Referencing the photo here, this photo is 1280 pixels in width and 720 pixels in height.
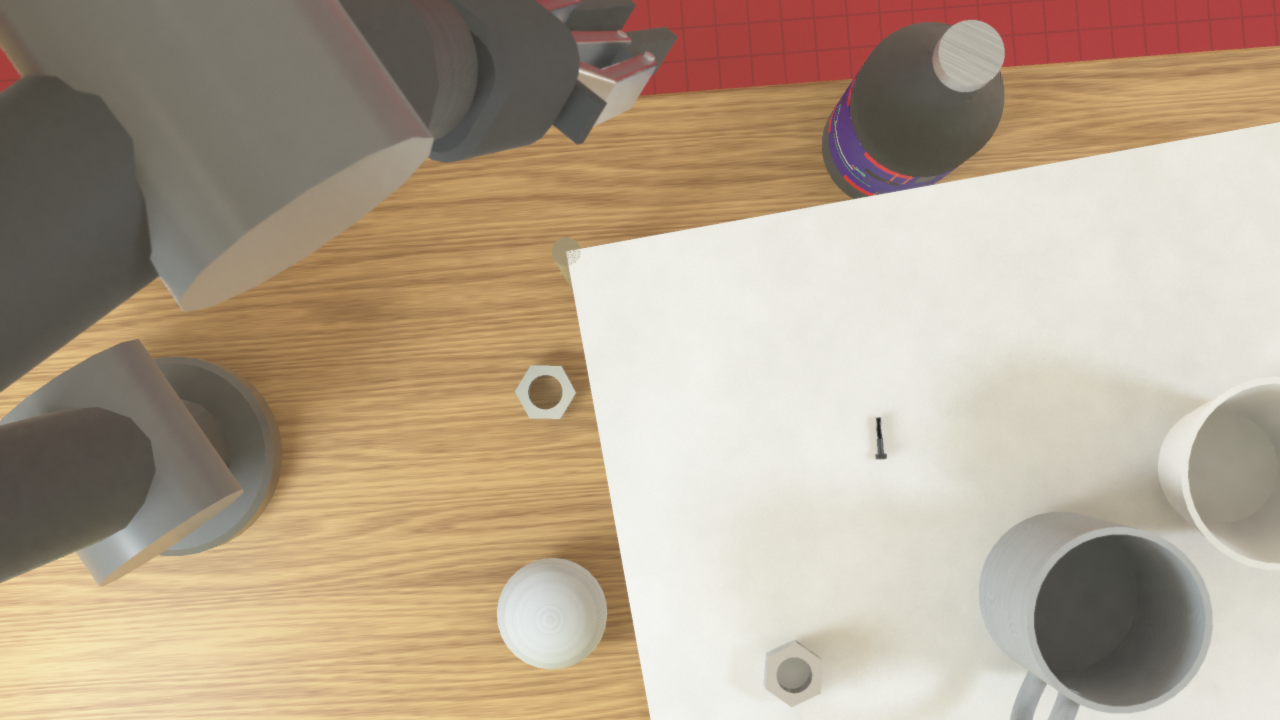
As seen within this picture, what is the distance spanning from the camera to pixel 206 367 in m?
1.099

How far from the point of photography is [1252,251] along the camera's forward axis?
0.865 meters

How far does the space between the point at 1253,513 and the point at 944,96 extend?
243 mm

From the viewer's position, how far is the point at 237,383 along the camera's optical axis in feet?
3.608

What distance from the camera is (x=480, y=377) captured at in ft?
3.715

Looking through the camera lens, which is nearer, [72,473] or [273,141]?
[273,141]

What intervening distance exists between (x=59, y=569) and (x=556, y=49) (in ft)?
2.018

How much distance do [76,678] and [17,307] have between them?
671 millimetres

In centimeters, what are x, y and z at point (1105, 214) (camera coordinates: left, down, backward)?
(-21.9, -6.8, -86.6)

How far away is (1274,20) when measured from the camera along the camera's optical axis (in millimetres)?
1908

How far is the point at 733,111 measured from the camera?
3.728ft

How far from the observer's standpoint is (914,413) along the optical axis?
2.833ft

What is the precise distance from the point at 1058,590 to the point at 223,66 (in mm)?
504

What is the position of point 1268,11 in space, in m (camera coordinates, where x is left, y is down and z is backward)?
(-0.652, -0.361, -1.909)

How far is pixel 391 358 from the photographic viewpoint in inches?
44.59

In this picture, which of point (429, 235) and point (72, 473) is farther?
point (429, 235)

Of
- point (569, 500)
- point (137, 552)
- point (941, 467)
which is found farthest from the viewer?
point (569, 500)
